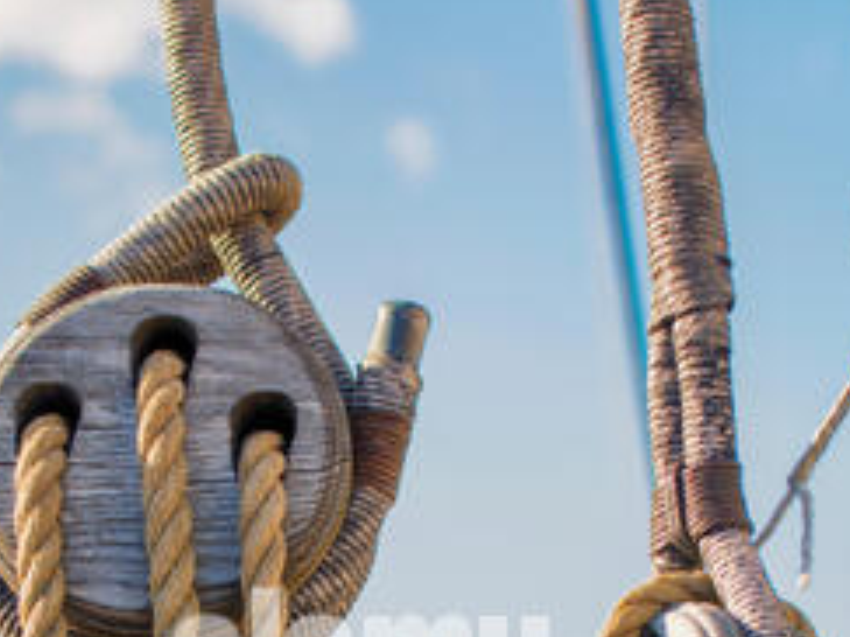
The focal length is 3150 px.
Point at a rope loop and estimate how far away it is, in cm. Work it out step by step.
Position in the image: (187, 232)
Edge pixels: (26, 320), (299, 173)
Span in the image = √((299 − 26)² + (320 − 173)²) = 310 px
Physical span ≈ 14.8 cm
Distance = focal length × physical span / span in the image = 3150 × 14.8 / 310 = 150.4 cm
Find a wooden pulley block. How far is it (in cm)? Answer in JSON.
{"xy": [110, 460], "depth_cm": 139.8}
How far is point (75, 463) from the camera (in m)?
1.398
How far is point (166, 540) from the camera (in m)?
1.359
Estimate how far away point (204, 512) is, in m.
1.394
